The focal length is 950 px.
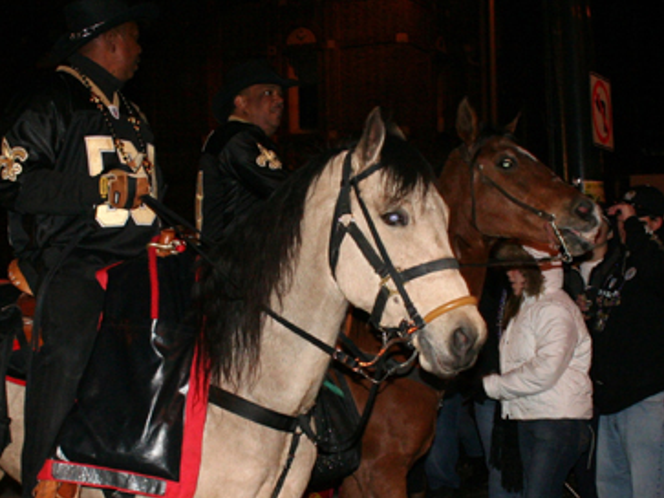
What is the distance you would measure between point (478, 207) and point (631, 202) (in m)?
1.69

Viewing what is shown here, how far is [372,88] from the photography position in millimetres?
26146

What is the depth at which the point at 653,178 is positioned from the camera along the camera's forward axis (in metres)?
17.9

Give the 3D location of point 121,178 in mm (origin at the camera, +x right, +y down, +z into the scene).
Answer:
(-841, -280, 3810)

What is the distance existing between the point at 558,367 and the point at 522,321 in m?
0.40

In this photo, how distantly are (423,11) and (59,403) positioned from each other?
24572mm

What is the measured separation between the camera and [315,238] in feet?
11.2

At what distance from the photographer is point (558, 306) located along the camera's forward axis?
18.7 feet

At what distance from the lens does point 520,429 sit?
6.02 m

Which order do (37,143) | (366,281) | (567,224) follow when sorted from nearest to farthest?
1. (366,281)
2. (37,143)
3. (567,224)

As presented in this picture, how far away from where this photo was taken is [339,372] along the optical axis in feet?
14.3

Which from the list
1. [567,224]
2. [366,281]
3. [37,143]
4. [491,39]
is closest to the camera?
[366,281]

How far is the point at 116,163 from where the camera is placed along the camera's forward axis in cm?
399

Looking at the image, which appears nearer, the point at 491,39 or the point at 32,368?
the point at 32,368

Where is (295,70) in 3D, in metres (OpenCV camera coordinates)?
(-1.04, -5.09, 27.28)

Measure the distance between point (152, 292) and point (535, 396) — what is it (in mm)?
2916

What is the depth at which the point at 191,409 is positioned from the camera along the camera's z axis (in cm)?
340

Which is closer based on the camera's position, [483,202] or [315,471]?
[315,471]

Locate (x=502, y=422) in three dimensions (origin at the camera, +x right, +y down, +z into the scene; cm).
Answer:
(113, 115, 622)

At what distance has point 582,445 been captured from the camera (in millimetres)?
5797

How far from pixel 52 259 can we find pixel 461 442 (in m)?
6.06

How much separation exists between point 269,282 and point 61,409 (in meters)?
0.91
